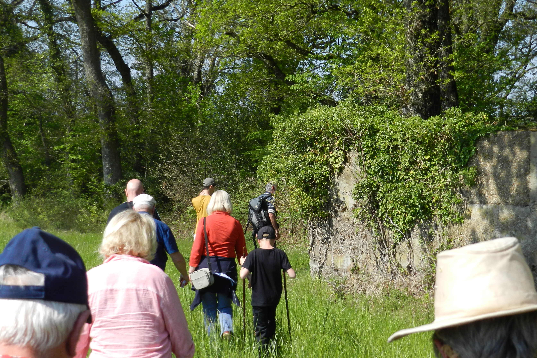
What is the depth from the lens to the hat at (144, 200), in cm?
970.0
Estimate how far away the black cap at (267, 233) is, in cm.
1035.0
